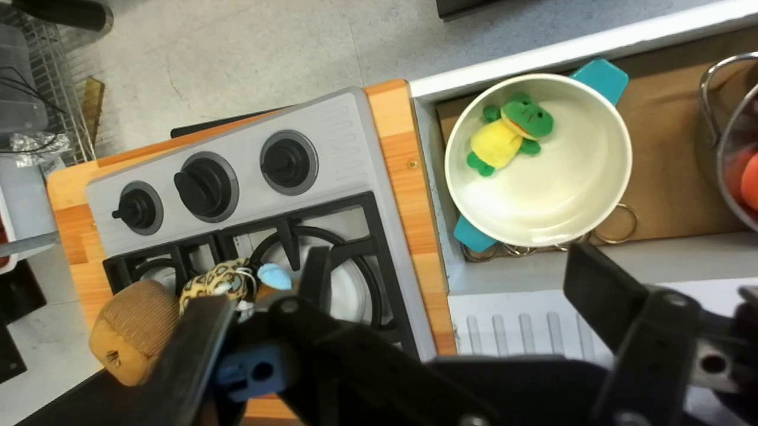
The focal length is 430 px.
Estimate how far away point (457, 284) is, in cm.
34.0
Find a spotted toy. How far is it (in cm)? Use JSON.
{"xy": [219, 278], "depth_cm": 30.0}
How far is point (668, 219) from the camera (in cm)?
34.7
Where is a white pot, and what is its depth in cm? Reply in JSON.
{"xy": [551, 201], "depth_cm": 36.0}
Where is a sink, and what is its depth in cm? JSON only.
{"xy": [504, 275], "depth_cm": 34.1}
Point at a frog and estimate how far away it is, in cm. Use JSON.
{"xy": [504, 133], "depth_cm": 35.0}
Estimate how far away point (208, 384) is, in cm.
8.5
